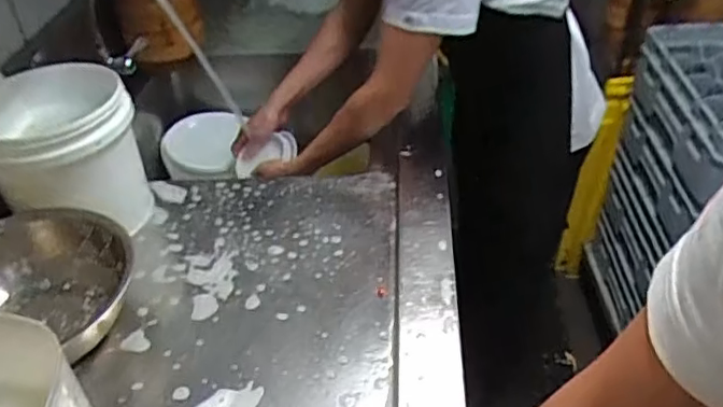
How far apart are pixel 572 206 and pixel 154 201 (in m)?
1.19

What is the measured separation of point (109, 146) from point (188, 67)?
0.55 metres

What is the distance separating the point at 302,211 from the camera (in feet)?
3.33

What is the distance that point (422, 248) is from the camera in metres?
0.90

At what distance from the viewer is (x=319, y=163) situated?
123.1 cm

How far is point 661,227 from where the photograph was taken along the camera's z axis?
1.58 metres

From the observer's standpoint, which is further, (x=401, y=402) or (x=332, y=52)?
(x=332, y=52)

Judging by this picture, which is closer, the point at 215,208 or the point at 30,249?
the point at 30,249

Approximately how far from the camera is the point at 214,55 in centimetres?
151.2

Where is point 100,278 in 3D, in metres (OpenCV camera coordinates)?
(-0.355, 0.102, 0.887)

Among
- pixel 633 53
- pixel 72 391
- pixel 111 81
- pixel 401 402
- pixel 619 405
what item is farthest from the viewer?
pixel 633 53

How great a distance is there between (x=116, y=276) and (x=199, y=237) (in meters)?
0.14

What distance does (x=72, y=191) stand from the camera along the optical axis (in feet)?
3.04

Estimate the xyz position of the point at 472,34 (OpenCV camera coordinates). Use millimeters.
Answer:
(187, -281, 1125)

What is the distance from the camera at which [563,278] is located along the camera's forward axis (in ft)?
6.55

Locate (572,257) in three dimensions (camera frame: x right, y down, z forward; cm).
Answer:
(63.2, 16.4, 197.1)

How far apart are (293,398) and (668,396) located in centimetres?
46.8

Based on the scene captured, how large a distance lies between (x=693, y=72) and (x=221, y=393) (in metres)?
1.32

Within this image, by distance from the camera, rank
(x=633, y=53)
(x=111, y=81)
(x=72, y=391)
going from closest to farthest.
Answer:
(x=72, y=391) < (x=111, y=81) < (x=633, y=53)

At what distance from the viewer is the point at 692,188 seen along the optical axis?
1333mm

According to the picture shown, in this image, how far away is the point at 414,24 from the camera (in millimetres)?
1074

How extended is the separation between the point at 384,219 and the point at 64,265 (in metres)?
0.46
